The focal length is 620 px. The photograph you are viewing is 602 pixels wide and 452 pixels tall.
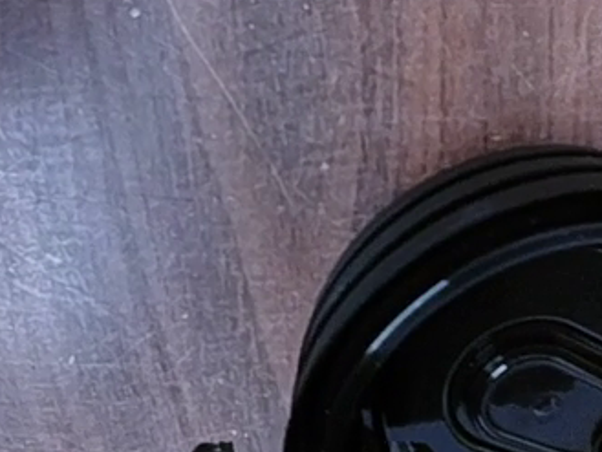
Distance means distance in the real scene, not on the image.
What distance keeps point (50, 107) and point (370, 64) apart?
63 millimetres

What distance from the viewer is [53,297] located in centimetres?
12.9

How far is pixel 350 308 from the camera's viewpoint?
0.283ft

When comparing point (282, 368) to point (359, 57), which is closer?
point (359, 57)

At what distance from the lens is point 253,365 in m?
0.13

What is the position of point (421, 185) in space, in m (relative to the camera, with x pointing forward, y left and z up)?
(0.113, -0.022, 0.007)

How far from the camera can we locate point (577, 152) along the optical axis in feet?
0.37

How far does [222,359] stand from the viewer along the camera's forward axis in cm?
13.3

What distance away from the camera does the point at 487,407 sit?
4.02 inches

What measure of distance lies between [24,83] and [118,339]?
58 mm

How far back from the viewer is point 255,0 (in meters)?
0.11

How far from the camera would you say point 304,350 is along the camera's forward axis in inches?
5.03

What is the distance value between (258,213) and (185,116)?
0.077ft

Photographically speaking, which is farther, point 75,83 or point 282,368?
point 282,368

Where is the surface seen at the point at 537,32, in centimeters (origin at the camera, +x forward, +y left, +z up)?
(10.9, -4.5, 3.6)

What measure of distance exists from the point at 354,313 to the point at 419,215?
0.02 meters

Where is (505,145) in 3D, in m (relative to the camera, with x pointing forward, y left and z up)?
(0.116, -0.040, 0.015)

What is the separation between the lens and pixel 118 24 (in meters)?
0.11

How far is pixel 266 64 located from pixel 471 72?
3.9 centimetres

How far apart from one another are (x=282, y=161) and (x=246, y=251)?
2.0 cm

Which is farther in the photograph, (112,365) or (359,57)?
(112,365)
